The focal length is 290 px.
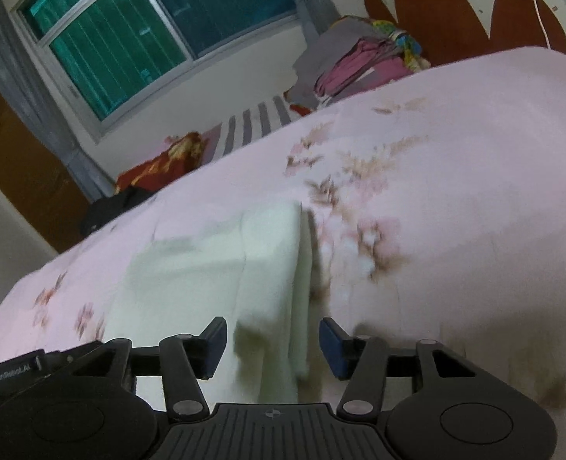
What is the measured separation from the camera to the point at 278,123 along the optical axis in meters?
1.279

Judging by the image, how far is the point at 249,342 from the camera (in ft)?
0.497

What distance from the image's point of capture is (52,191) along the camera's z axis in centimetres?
176.8

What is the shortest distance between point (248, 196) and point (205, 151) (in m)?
1.203

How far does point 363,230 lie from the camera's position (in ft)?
0.792

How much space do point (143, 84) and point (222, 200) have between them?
1732mm

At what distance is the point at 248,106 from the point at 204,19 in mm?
673

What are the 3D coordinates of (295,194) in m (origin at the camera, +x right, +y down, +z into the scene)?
(0.014, -0.040, 0.318)

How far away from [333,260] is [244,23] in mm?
1807

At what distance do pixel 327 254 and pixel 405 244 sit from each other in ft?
0.214

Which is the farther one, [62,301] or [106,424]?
[62,301]

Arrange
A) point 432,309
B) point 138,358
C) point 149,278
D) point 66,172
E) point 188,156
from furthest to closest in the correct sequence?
point 66,172 → point 188,156 → point 149,278 → point 432,309 → point 138,358

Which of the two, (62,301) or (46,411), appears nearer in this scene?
(46,411)

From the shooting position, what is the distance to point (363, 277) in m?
0.209

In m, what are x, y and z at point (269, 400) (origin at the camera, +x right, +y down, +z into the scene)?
(-0.006, 0.086, 0.128)

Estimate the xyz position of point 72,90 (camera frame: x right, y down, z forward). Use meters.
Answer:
(-1.446, -1.020, 1.437)

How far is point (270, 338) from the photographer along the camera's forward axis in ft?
0.496

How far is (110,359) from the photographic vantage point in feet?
0.240

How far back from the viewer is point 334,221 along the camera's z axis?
26.3 centimetres

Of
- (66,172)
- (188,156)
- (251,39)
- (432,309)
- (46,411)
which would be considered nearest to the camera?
(46,411)

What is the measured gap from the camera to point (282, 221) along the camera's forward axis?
0.253m

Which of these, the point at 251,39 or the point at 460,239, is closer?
the point at 460,239

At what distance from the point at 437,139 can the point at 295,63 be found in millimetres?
1422
